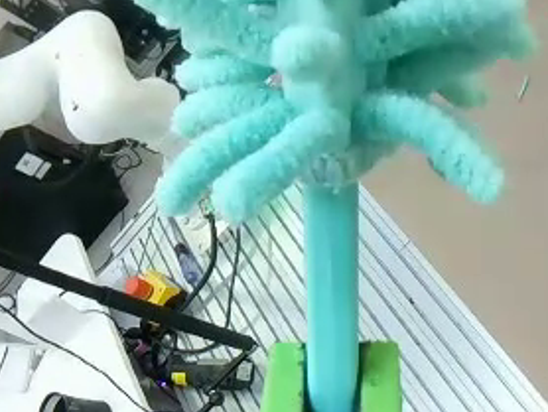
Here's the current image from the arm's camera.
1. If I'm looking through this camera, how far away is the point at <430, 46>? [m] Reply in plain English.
The camera is separated from the point at <430, 46> by 0.105 meters.
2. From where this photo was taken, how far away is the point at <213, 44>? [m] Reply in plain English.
The z-distance from the camera to the point at <213, 44> is 0.112 meters.
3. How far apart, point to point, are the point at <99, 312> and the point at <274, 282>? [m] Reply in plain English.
Straight-line distance, the point at <99, 312> to the point at <274, 282>: 0.336 meters.
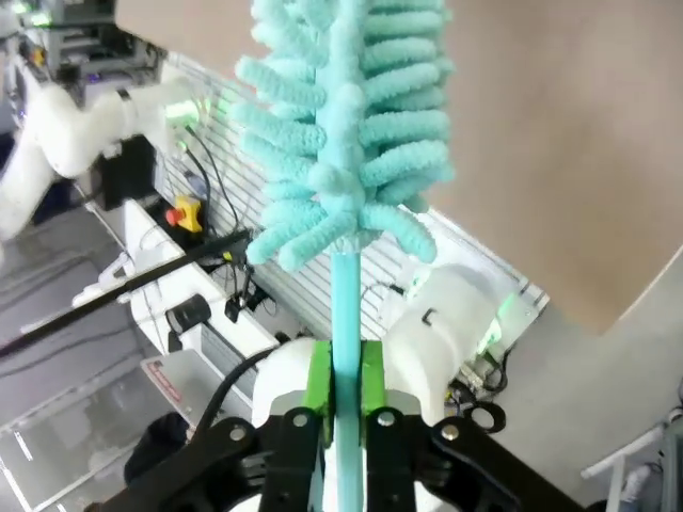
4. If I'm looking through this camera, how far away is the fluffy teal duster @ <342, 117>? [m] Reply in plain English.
The camera is separated from the fluffy teal duster @ <342, 117> by 0.101 meters.
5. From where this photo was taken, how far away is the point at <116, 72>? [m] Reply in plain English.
The z-distance from the camera to the point at <116, 72> is 1.869 meters.
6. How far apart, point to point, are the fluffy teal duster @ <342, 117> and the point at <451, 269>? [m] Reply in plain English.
Straight-line distance, the fluffy teal duster @ <342, 117> to the point at <451, 269>: 0.557 meters.
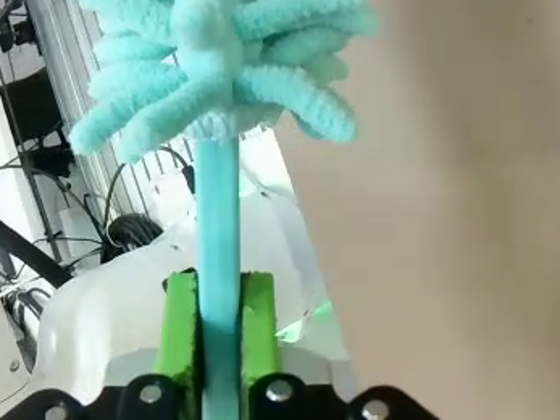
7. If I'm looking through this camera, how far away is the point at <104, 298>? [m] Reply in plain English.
The camera is separated from the point at <104, 298> by 0.419 meters.
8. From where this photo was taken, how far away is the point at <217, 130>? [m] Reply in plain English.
The z-distance from the camera to the point at <217, 130> is 0.110 meters.
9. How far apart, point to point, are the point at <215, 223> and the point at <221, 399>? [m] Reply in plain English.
Straight-line distance, the point at <215, 223> to the point at <221, 399>: 0.044 meters.
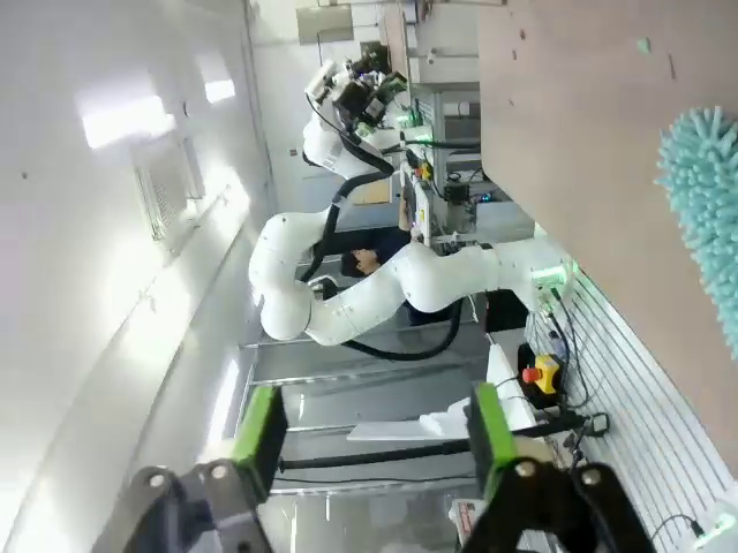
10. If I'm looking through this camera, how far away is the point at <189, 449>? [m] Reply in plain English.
The camera is separated from the point at <189, 449> by 2.720 meters.
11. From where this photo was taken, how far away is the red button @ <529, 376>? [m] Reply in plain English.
The z-distance from the camera to the red button @ <529, 376> is 0.984 meters.
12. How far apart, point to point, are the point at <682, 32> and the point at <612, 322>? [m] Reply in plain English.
Straight-line distance, the point at <682, 32> to the point at <612, 322>: 0.581 meters.
